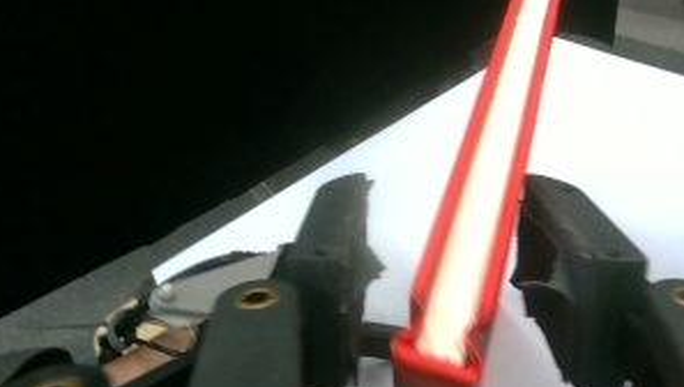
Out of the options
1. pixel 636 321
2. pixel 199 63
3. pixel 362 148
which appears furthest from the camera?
pixel 199 63

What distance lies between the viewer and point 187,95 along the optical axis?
3.549ft

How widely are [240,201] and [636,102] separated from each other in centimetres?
98.7

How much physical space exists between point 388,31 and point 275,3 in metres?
0.336

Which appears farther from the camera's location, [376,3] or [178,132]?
[376,3]

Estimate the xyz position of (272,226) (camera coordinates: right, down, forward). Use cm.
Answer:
(-6.2, 3.0, 46.9)

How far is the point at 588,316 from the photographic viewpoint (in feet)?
0.229

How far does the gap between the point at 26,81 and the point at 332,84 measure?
25.07 inches

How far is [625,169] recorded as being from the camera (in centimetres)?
38.4

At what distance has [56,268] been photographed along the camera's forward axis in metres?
1.095

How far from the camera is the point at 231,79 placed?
1.119 m

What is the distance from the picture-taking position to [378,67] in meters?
1.345

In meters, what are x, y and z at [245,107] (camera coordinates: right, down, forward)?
(-0.217, -0.198, 1.169)

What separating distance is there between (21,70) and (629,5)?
196.6 cm

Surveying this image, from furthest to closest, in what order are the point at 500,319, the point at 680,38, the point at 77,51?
1. the point at 680,38
2. the point at 77,51
3. the point at 500,319

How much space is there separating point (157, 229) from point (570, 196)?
1.190 metres

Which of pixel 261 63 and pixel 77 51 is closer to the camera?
pixel 77 51

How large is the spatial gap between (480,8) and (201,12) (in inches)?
32.12

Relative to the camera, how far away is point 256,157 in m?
1.247

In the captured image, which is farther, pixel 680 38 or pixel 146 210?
pixel 680 38

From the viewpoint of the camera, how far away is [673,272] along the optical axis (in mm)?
306

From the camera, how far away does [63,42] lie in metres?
0.921

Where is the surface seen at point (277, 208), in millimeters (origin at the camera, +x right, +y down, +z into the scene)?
(-60, 14, 486)
